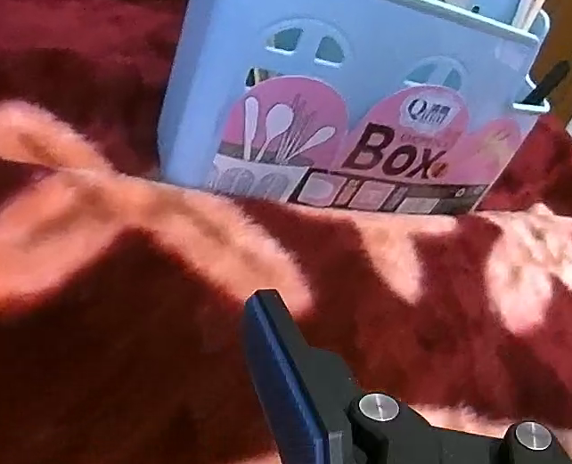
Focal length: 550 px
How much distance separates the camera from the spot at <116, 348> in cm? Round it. 17
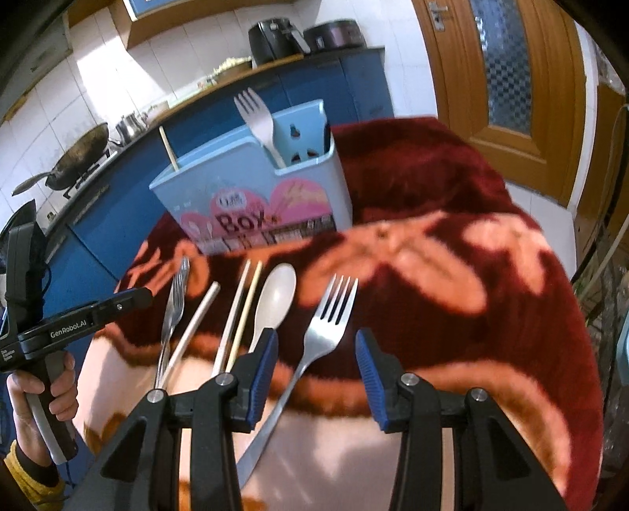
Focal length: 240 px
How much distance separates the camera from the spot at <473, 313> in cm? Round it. 13
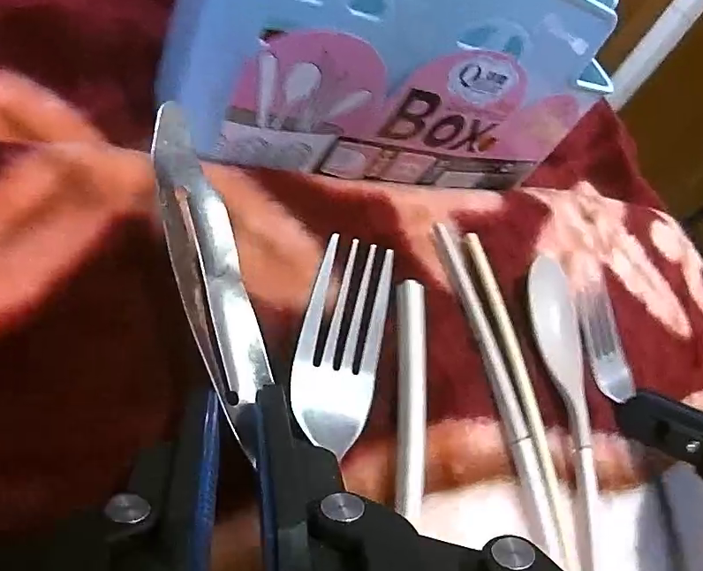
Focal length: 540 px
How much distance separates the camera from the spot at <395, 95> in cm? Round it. 18
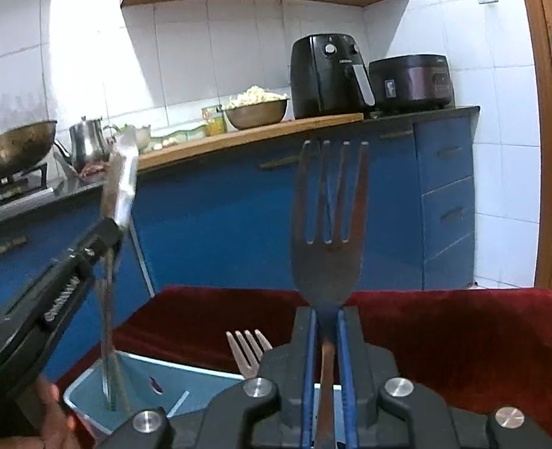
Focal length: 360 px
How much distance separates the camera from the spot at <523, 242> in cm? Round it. 117
